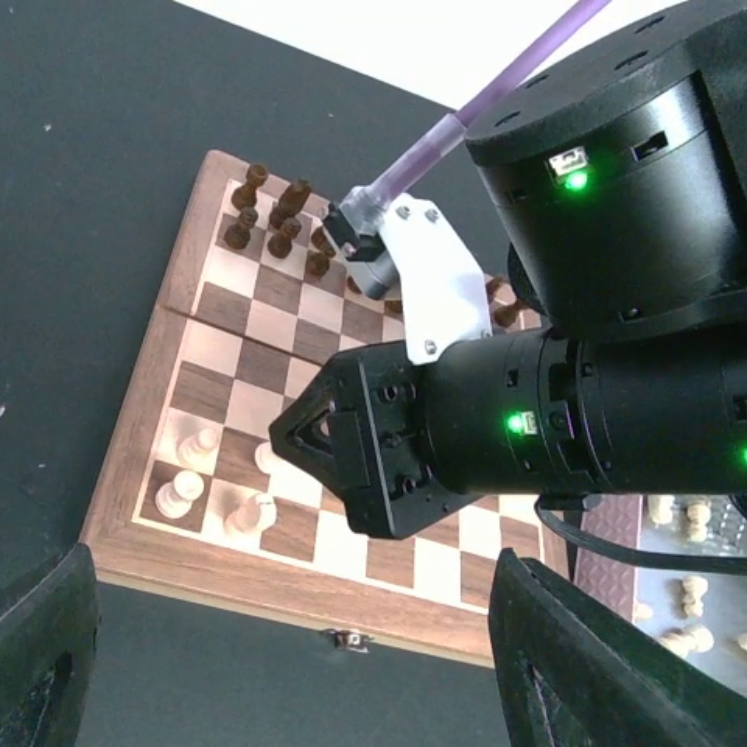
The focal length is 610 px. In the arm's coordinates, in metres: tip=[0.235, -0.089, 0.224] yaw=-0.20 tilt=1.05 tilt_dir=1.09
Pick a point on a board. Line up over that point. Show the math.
Board: pixel (245, 327)
Where the gripper would land: (85, 684)
Gap right in the picture ≈ 0.053 m
Gap up in the picture ≈ 0.189 m
Picture right, in the arm's axes = (cos(yaw), sin(yaw)) = (cos(-0.20), sin(-0.20)) = (0.980, -0.199)
Picture up, in the arm's axes = (-sin(yaw), cos(yaw)) = (0.199, 0.980)
Move = gap right × picture right + gap up × picture up = 0.053 × (0.980, -0.199) + 0.189 × (0.199, 0.980) = (0.090, 0.175) m
Target = tip + move = (0.235, -0.089) + (0.090, 0.175) = (0.325, 0.086) m
Distance to move = √(0.090² + 0.175²) = 0.197 m
Lined up already (within 0.02 m)? 0.197 ≥ 0.02, so no
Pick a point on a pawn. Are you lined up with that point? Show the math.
Pawn: pixel (237, 234)
Where the gripper would land: (85, 684)
Gap right in the picture ≈ 0.042 m
Gap up in the picture ≈ 0.251 m
Picture right, in the arm's axes = (cos(yaw), sin(yaw)) = (cos(-0.20), sin(-0.20)) = (0.980, -0.199)
Picture up, in the arm's axes = (-sin(yaw), cos(yaw)) = (0.199, 0.980)
Move = gap right × picture right + gap up × picture up = 0.042 × (0.980, -0.199) + 0.251 × (0.199, 0.980) = (0.091, 0.238) m
Target = tip + move = (0.235, -0.089) + (0.091, 0.238) = (0.326, 0.149) m
Distance to move = √(0.091² + 0.238²) = 0.255 m
Lined up (within 0.02 m)? 0.255 ≥ 0.02, so no
